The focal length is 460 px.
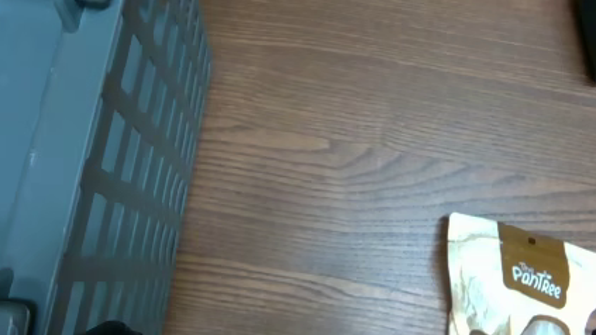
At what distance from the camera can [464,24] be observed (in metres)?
0.444

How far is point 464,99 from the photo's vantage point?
0.425 m

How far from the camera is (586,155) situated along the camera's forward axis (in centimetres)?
40.8

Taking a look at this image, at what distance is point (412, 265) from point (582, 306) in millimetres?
152

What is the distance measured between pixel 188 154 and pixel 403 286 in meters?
0.210

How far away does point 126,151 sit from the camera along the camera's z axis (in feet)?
0.736

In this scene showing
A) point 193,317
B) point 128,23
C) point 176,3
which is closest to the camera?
point 128,23

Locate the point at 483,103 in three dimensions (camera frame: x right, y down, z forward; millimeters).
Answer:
(179, -62, 424)

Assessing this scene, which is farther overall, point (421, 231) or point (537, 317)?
point (421, 231)

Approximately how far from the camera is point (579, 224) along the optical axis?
393 millimetres

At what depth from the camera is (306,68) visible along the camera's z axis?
1.438 feet

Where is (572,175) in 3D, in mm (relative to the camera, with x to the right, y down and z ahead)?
(261, 7, 404)

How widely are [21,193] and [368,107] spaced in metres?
0.315

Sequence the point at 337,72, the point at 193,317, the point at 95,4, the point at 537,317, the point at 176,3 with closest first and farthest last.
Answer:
the point at 95,4, the point at 176,3, the point at 537,317, the point at 193,317, the point at 337,72

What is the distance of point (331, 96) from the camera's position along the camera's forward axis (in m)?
0.431

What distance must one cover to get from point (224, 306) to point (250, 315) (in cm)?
2.3

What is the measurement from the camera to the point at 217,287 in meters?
0.393

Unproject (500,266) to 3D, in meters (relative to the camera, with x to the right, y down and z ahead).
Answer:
(0.164, 0.080, 0.349)

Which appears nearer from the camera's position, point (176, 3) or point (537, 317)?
point (176, 3)

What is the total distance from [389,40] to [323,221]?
189mm

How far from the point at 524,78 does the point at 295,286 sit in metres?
0.297

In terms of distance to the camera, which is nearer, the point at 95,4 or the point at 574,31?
the point at 95,4

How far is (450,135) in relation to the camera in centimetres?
41.7
